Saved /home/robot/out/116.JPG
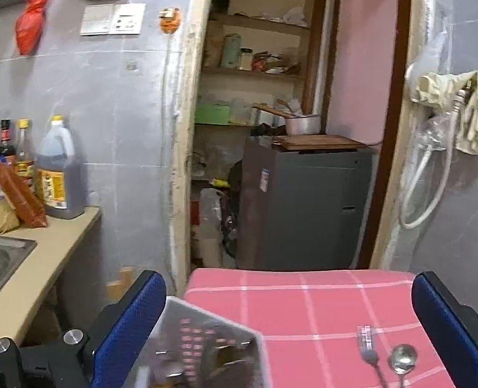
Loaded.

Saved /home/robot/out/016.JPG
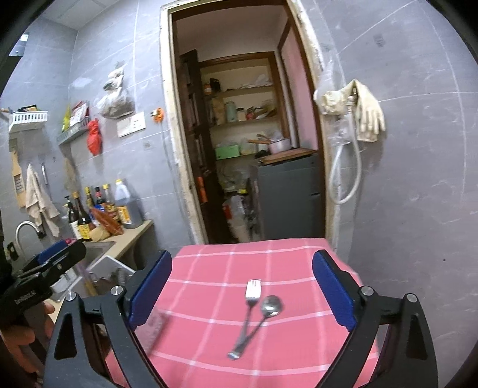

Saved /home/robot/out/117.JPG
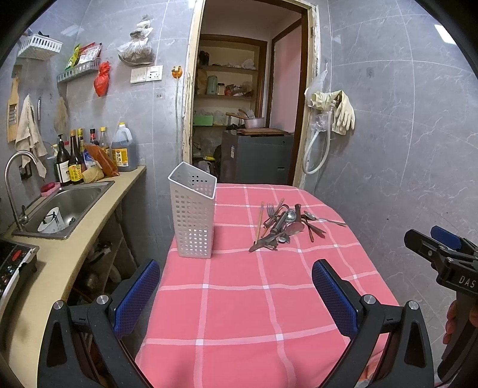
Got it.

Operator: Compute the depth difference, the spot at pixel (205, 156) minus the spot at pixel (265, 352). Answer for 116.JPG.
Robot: Roughly 1.9 metres farther from the camera.
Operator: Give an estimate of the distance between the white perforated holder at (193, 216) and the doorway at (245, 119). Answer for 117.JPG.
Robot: I get 1.5 metres.
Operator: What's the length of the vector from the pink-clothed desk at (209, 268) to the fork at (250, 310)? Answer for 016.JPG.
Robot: Looks like 0.2 metres.
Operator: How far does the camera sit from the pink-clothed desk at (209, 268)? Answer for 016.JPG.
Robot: Estimated at 0.5 metres.
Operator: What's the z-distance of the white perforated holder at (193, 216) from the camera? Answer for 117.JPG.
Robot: Close to 0.3 metres.
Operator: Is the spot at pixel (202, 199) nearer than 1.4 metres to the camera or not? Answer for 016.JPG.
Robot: Yes
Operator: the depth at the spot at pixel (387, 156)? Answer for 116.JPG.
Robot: It's 0.9 metres away.
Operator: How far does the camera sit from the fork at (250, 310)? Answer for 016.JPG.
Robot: About 0.3 metres from the camera.
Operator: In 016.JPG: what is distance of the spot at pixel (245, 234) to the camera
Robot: I'd estimate 1.9 metres.
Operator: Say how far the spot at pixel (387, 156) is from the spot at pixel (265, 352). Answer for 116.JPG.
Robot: Close to 0.9 metres.
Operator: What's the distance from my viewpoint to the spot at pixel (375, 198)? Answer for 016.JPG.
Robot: Roughly 0.6 metres.
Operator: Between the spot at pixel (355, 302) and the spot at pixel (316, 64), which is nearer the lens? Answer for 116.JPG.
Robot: That would be the spot at pixel (355, 302).
